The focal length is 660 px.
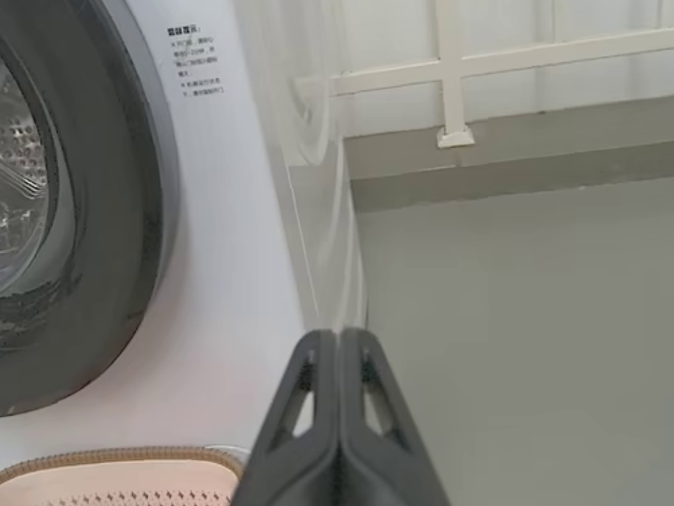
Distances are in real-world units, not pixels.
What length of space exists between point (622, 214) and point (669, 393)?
0.453 metres

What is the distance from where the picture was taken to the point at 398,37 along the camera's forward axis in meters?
1.288

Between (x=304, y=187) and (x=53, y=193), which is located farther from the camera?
(x=304, y=187)

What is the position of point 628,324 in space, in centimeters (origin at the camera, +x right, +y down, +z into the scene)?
(36.9, 9.1, 86.1)

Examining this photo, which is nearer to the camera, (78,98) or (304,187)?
(78,98)

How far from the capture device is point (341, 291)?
0.688m

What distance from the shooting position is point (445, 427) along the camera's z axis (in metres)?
0.748

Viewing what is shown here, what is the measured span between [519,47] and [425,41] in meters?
0.178

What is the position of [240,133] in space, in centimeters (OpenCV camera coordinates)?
(-6.8, -8.2, 45.3)

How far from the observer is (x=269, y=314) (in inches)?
20.66

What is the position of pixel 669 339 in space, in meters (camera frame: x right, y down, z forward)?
(0.401, 0.105, 0.821)

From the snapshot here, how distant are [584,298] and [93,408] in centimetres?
65.6

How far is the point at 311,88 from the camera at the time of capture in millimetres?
652

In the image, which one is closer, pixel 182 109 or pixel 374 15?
pixel 182 109

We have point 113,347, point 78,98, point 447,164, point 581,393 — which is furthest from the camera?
point 447,164

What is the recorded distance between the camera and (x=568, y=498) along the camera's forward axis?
2.088ft

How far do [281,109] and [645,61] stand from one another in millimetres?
1105

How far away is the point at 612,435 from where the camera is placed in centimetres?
69.9

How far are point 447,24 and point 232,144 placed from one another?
845mm

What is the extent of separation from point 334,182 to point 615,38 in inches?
30.25

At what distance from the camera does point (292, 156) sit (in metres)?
0.530

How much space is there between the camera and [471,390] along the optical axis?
0.797m

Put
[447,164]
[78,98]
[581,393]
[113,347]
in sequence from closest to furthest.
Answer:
[78,98], [113,347], [581,393], [447,164]
